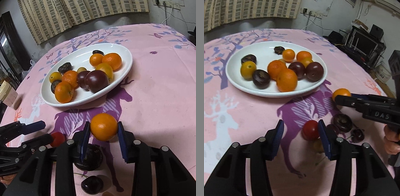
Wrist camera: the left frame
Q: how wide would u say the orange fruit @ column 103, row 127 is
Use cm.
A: 3.2 centimetres
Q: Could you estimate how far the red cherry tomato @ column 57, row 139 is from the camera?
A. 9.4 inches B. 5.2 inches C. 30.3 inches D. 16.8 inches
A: B. 5.2 inches
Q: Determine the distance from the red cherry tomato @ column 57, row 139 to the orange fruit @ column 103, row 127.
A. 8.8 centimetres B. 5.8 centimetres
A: A. 8.8 centimetres
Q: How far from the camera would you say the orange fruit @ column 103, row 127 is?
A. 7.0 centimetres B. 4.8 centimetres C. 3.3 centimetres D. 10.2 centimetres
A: D. 10.2 centimetres
